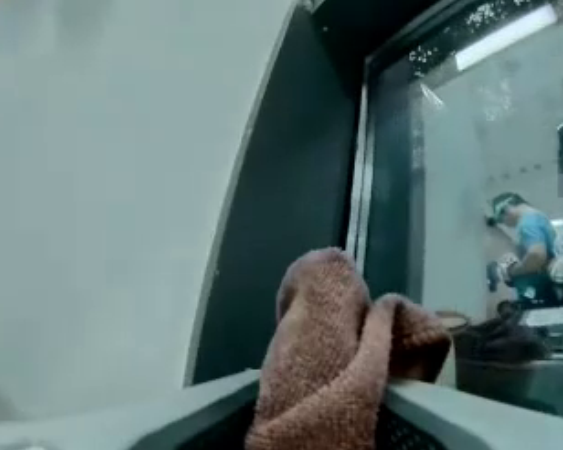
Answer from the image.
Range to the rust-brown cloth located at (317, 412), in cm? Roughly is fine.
6 centimeters.
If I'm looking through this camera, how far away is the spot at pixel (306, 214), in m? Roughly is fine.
0.22 meters.
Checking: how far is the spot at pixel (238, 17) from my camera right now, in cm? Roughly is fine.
27 centimeters.
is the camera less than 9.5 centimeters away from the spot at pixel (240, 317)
No.
